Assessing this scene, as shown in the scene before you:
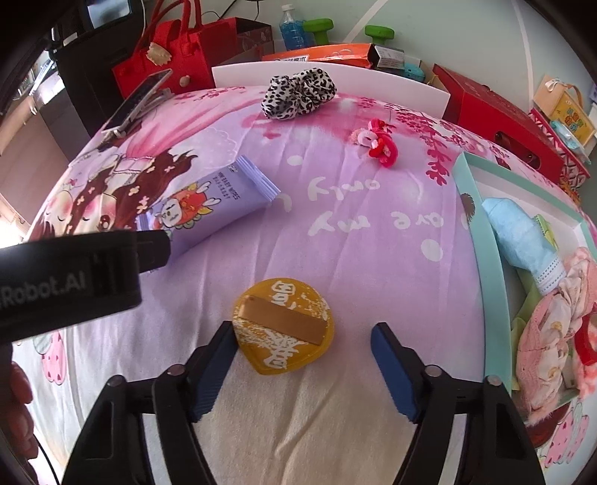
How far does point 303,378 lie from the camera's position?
11.3 cm

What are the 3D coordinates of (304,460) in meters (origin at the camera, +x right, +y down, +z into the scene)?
(0.001, 0.108, 0.091)

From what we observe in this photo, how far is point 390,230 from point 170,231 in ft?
0.50

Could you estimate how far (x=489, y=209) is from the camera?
121mm

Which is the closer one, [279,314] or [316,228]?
[279,314]

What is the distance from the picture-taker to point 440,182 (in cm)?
18.3

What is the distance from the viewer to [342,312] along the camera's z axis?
0.428 ft

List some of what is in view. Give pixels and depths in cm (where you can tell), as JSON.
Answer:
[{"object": "blue cloth", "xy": [522, 231]}, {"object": "teal tray", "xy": [489, 261], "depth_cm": 12.5}, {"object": "red box", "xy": [492, 115]}, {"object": "white board", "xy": [373, 81], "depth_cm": 25.7}, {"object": "leopard scrunchie", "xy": [298, 93], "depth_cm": 20.5}, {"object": "red felt bag", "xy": [175, 62]}]

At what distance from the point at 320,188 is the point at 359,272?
0.250ft

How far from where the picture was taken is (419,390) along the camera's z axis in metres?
0.06

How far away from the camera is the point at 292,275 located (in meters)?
0.14

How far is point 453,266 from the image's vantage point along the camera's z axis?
143 millimetres

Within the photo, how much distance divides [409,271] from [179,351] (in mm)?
155

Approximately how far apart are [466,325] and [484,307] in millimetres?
23

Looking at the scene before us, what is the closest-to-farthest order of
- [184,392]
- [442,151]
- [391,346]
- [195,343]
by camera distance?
1. [184,392]
2. [391,346]
3. [195,343]
4. [442,151]

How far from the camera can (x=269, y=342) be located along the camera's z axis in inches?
4.04

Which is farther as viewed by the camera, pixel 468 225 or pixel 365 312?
pixel 468 225

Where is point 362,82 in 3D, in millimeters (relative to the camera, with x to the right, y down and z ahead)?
(93, -279, 264)
